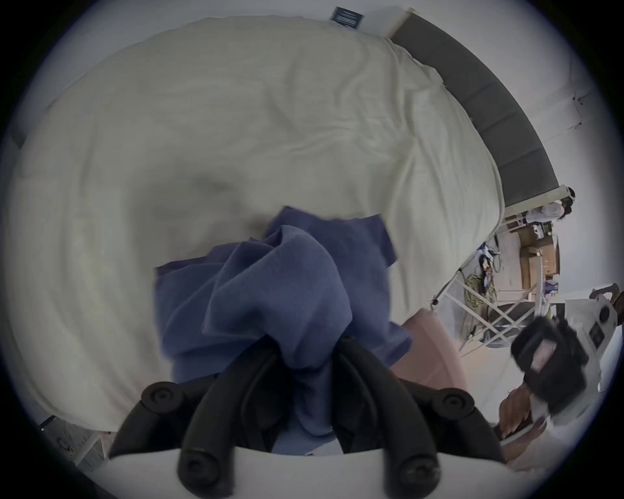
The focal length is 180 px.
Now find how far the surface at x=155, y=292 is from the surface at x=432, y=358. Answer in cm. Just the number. 35.2
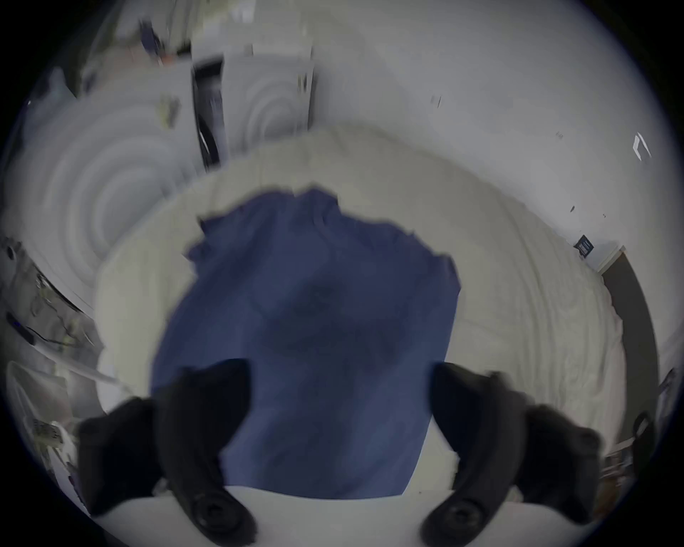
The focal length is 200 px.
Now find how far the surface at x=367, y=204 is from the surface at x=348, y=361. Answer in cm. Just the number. 26.3
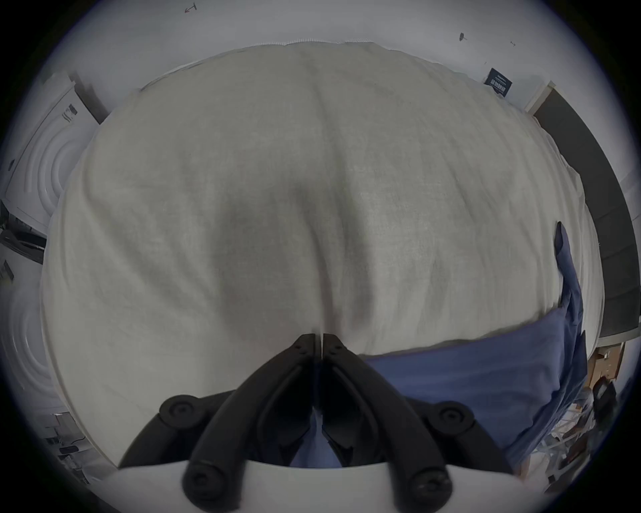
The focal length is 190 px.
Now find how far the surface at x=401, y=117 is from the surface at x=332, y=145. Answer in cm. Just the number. 11.3
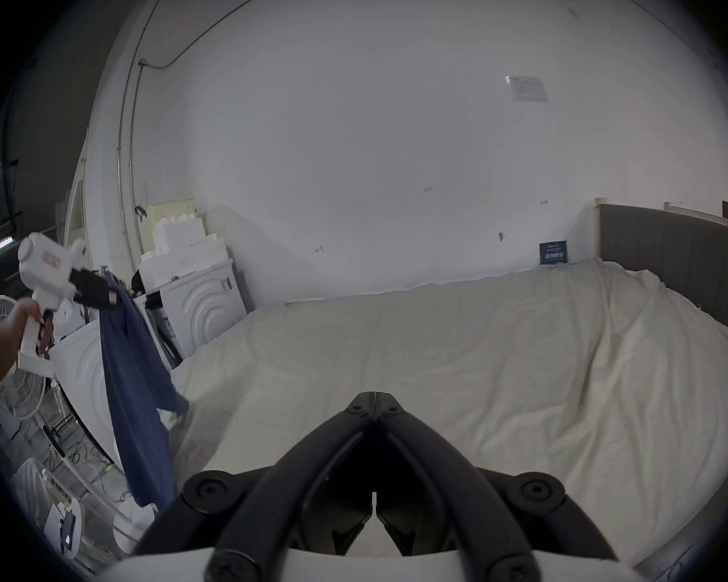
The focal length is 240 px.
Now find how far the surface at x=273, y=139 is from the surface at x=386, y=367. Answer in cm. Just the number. 138.6
